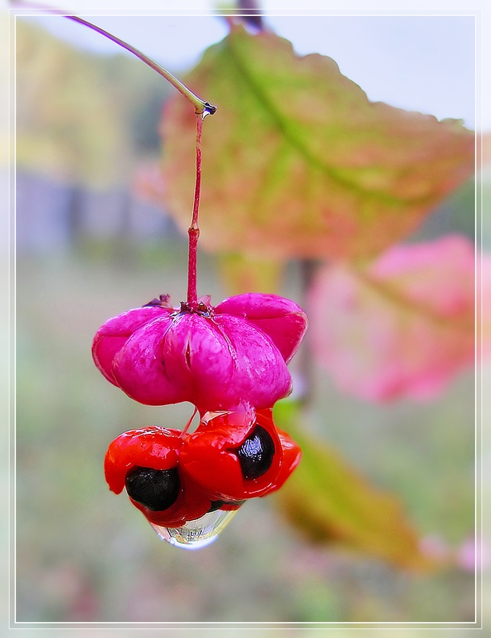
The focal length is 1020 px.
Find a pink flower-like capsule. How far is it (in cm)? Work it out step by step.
Pixel: (203, 352)
Endpoints: (93, 358), (298, 345)
Span in pixels = √((298 - 93)² + (358 - 345)²) = 205 px
Physical span ≈ 1.3 cm
Distance = focal length × physical span / span in pixels = 1020 × 1.3 / 205 = 6.5 cm
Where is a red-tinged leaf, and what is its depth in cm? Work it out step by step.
Pixel: (303, 155)
Endpoints: (162, 127), (454, 187)
Span in pixels = √((454 - 162)² + (187 - 127)²) = 298 px
Physical span ≈ 2.8 cm
Distance = focal length × physical span / span in pixels = 1020 × 2.8 / 298 = 9.6 cm
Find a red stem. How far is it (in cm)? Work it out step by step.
Pixel: (194, 222)
Endpoints: (191, 306), (200, 113)
Span in pixels = √((200 - 191)² + (306 - 113)²) = 193 px
Physical span ≈ 1.2 cm
Distance = focal length × physical span / span in pixels = 1020 × 1.2 / 193 = 6.3 cm
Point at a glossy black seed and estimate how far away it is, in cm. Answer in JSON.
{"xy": [153, 487], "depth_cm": 6.2}
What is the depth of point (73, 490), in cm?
11.5
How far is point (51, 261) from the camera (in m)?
0.11
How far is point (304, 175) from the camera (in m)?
0.10
